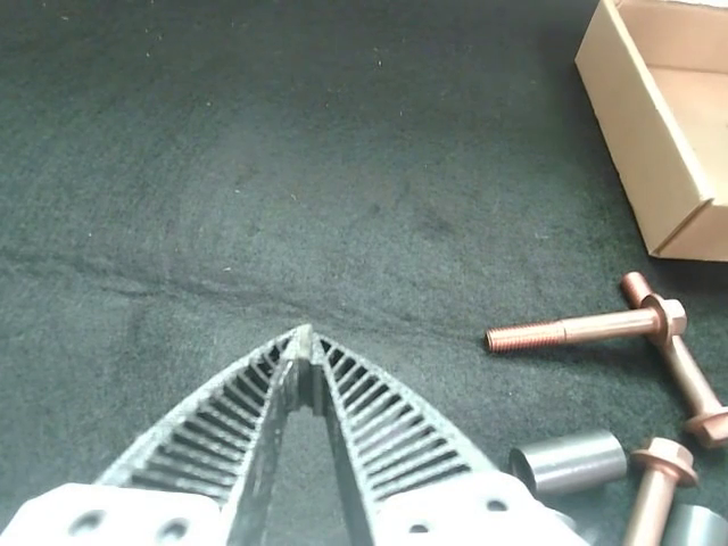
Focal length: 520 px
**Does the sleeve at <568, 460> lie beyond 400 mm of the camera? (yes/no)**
No

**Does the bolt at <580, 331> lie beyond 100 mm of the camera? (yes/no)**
Yes

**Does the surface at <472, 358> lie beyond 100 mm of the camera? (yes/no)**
Yes

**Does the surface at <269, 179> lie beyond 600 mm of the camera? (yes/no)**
No

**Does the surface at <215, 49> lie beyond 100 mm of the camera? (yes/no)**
Yes

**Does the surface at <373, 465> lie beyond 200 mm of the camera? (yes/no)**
No

